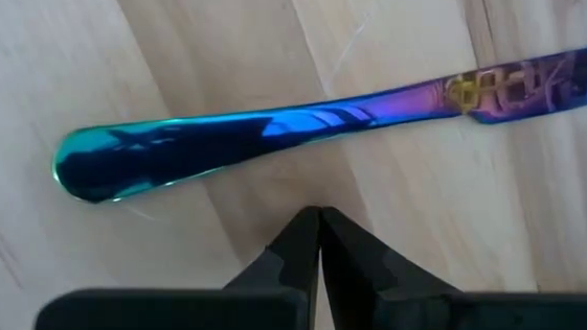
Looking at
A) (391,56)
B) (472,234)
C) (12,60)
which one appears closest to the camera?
(12,60)

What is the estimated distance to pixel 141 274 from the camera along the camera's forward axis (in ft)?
0.293

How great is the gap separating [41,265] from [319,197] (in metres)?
0.074

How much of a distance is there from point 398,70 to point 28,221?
4.13 inches

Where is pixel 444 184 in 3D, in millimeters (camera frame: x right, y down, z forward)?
(49, 6, 111)

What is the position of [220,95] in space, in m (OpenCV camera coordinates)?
(-0.018, -0.017, 0.084)

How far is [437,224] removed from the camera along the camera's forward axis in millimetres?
114

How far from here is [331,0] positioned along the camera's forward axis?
0.296ft

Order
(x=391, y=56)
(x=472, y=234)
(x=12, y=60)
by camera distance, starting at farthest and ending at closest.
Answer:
(x=472, y=234), (x=391, y=56), (x=12, y=60)

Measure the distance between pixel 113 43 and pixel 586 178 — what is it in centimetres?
16.0

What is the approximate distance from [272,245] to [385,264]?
0.024m

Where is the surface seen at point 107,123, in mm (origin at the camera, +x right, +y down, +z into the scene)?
(-44, -10, 80)

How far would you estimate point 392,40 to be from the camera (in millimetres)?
97

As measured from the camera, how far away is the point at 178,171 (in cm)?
8.4

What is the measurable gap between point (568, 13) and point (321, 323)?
0.420 feet

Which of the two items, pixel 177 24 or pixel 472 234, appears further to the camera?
pixel 472 234

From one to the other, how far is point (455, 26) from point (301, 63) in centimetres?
5.0

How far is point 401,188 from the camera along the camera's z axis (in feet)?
0.353

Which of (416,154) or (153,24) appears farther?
(416,154)

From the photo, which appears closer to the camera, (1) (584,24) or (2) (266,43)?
(2) (266,43)

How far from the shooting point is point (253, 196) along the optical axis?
9.2cm

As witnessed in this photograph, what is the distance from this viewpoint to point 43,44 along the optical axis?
76mm

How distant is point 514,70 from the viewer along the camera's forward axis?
0.352ft
